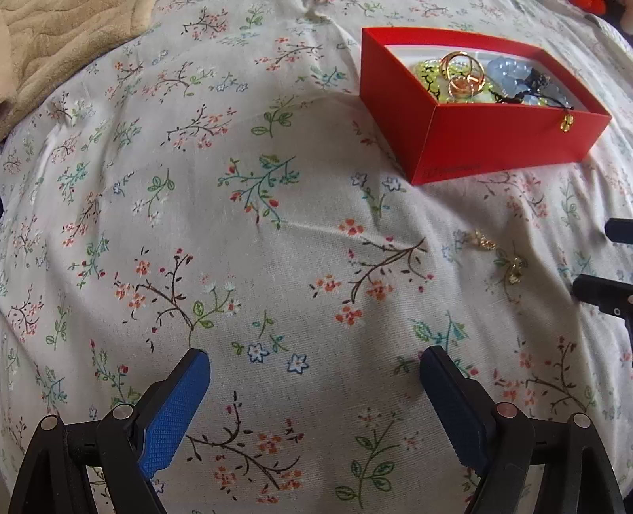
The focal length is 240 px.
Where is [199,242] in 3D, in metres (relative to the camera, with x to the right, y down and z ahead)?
(-0.064, -0.013, 0.149)

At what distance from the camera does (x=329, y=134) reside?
0.164 m

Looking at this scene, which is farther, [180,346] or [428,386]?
[180,346]

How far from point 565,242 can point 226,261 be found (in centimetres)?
20.8

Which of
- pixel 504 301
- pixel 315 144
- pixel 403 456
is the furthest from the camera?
pixel 315 144

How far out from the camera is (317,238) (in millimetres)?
143

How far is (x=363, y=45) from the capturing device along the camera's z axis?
0.145 meters

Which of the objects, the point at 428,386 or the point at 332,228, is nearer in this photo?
the point at 428,386

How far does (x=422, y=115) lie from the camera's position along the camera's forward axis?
0.383 ft

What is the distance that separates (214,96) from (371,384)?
22.5 centimetres

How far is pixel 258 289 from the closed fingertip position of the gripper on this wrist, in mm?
37

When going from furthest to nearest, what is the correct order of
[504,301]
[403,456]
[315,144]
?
[315,144] → [504,301] → [403,456]

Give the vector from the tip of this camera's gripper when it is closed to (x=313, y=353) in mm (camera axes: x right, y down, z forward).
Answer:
(-1, 4, -5)

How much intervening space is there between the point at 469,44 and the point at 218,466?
311 millimetres

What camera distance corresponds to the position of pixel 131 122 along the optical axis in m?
0.200

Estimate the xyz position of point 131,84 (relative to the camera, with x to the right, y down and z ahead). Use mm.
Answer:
(-211, -207, 230)

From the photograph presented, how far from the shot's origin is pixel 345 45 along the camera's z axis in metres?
0.202

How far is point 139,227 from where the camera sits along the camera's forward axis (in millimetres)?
159

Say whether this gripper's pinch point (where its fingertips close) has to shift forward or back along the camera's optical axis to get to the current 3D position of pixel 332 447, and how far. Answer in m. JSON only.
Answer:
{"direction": "back", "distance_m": 0.020}

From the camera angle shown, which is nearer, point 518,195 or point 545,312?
point 545,312

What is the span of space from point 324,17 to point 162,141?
0.216 m

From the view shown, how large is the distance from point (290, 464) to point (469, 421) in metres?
0.082

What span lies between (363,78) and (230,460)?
23.9cm

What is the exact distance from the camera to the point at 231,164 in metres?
0.163

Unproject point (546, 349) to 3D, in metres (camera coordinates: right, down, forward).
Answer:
(0.125, 0.045, 0.116)

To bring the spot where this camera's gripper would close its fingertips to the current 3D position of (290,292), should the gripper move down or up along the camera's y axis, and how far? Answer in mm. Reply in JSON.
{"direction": "up", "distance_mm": 22}

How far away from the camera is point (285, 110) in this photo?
0.571ft
